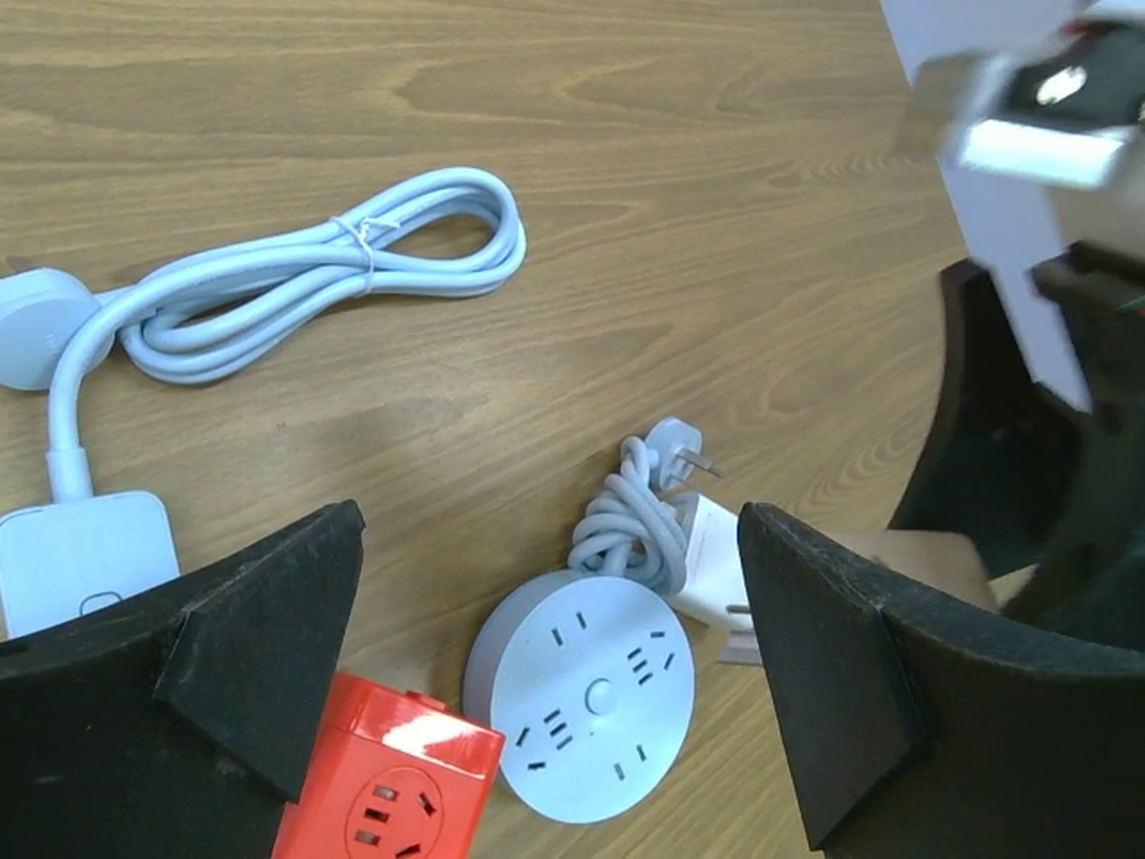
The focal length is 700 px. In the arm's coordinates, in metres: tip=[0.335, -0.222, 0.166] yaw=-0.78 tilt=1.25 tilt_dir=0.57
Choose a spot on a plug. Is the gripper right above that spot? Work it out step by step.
Plug: pixel (45, 303)
Where the gripper would land: (339, 577)
Offset right in the picture: about -0.105 m
Offset up in the picture: about 0.071 m
Picture right, in the arm's axes = (cos(yaw), sin(yaw)) = (cos(-0.78), sin(-0.78)) = (0.711, -0.703)
Picture up, in the arm's axes = (-sin(yaw), cos(yaw)) = (0.703, 0.711)
Move = offset right * picture right + offset up * picture up = -0.105 * (0.711, -0.703) + 0.071 * (0.703, 0.711) = (-0.025, 0.124) m
Goal = tip + move = (0.335, -0.222) + (-0.025, 0.124) = (0.310, -0.098) m
Distance to move = sqrt((-0.025)^2 + 0.124^2) = 0.126 m
Lined up (within 0.02 m)? 0.126 >= 0.02, so no
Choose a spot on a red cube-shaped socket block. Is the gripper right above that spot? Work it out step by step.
Red cube-shaped socket block: pixel (399, 779)
Where the gripper would land: (339, 577)
Offset right in the picture: about 0.008 m
Offset up in the picture: about -0.065 m
Picture right, in the arm's axes = (cos(yaw), sin(yaw)) = (cos(-0.78), sin(-0.78)) = (0.711, -0.703)
Picture up, in the arm's axes = (-sin(yaw), cos(yaw)) = (0.703, 0.711)
Move = offset right * picture right + offset up * picture up = 0.008 * (0.711, -0.703) + (-0.065) * (0.703, 0.711) = (-0.040, -0.052) m
Goal = tip + move = (0.335, -0.222) + (-0.040, -0.052) = (0.295, -0.274) m
Distance to move = sqrt((-0.040)^2 + (-0.052)^2) = 0.066 m
Lined up (within 0.02 m)? 0.066 >= 0.02, so no
